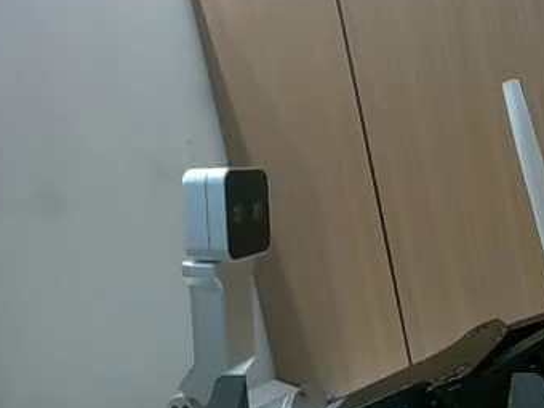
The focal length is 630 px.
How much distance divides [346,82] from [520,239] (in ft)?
0.85

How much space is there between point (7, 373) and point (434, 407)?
28.15 inches

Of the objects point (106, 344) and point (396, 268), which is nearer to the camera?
point (396, 268)

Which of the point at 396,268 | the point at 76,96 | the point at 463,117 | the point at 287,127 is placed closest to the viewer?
the point at 463,117

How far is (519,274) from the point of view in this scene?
0.49 meters

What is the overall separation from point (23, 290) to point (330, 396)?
424 mm

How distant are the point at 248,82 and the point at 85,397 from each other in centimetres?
47.7

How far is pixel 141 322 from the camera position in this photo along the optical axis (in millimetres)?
902

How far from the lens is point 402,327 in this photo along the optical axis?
65.5 cm

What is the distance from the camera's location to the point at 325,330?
0.81 metres

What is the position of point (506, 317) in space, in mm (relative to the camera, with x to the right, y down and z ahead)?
(199, 96, 512)

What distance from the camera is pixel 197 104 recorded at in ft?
3.15

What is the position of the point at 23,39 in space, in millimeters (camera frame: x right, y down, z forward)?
(-315, -208, 859)

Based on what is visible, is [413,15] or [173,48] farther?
[173,48]

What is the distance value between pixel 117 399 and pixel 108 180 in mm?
304

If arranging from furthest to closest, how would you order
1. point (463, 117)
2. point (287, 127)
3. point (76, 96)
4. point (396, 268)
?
point (76, 96) → point (287, 127) → point (396, 268) → point (463, 117)

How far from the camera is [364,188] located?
26.19 inches

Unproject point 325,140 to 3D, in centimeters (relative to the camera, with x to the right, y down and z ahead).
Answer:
(6.1, -7.1, 71.5)

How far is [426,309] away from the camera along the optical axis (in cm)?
61.0

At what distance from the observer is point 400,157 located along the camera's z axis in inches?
23.51

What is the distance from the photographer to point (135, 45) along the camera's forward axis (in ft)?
3.03

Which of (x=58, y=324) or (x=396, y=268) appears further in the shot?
(x=58, y=324)

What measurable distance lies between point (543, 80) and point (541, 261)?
137mm
